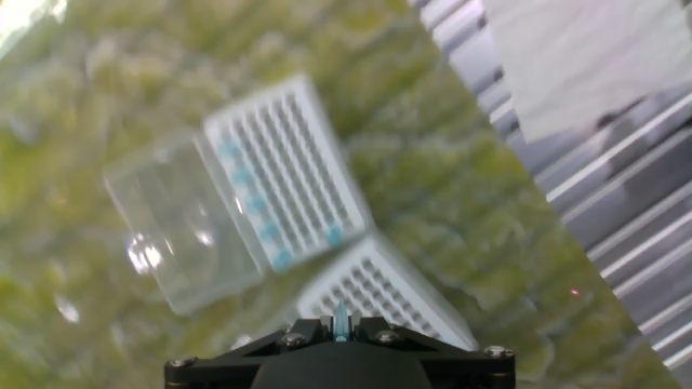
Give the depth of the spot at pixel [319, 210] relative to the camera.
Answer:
~13.6 inches
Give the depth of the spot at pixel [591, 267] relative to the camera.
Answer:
~15.5 inches
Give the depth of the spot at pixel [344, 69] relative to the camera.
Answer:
~14.7 inches
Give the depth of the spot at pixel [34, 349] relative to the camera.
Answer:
~16.2 inches
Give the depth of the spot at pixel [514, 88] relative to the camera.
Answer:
~14.8 inches
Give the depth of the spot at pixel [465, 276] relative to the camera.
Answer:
~15.6 inches
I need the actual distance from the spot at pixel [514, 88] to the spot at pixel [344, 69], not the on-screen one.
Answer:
~5.1 inches
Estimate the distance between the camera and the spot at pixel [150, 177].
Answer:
~15.3 inches
